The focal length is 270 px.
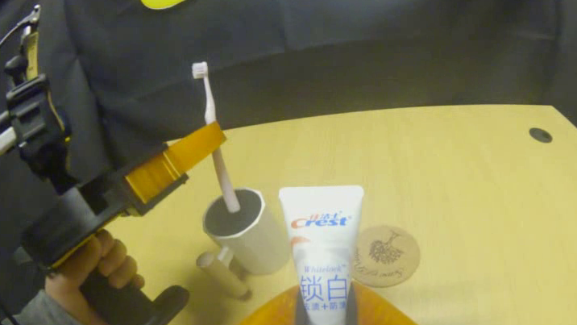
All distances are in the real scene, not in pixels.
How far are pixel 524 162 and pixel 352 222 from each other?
34.6 cm

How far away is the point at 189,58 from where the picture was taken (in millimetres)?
562

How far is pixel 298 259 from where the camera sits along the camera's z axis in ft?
0.389

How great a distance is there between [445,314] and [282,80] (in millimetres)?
557

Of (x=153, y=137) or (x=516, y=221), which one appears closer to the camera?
(x=516, y=221)

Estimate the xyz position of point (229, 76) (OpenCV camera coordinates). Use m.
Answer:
(-0.146, -0.234, 0.575)

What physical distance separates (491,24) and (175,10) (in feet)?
2.315

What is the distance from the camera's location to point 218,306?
8.83 inches

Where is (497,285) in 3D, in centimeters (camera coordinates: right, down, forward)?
(19.1, 12.8, 15.3)

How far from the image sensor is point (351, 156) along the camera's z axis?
37.2 centimetres

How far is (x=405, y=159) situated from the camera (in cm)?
33.6

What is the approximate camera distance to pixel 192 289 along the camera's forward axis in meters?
0.251

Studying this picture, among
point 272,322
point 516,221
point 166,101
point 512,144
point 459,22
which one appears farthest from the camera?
point 166,101

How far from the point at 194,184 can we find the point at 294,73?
33.2cm

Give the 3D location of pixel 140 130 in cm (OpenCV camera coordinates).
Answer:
(-45.6, -11.9, 69.2)

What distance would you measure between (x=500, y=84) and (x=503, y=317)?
526 millimetres

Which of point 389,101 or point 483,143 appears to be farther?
point 389,101

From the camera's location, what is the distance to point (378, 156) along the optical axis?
356mm

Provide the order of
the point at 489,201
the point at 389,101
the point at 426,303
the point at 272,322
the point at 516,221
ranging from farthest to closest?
the point at 389,101 → the point at 489,201 → the point at 516,221 → the point at 426,303 → the point at 272,322

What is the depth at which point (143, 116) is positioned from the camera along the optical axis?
66.1cm

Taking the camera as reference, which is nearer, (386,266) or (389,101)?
(386,266)

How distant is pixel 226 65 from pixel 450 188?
0.540m

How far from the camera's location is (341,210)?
116 millimetres
